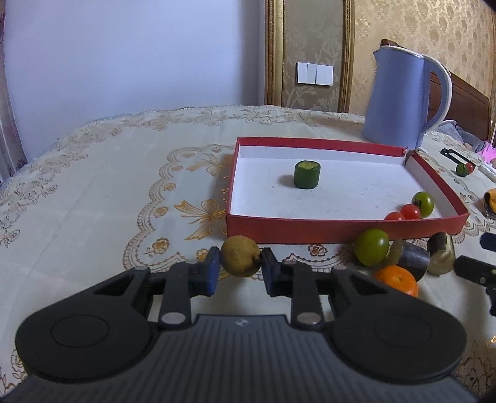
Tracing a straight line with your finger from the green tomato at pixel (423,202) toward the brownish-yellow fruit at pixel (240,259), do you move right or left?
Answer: left
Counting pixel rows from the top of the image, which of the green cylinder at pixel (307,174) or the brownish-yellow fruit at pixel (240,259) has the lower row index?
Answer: the green cylinder
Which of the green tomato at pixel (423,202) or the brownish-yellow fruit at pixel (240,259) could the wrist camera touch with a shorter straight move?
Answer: the brownish-yellow fruit
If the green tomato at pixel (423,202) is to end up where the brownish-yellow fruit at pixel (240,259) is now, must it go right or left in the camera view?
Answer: left
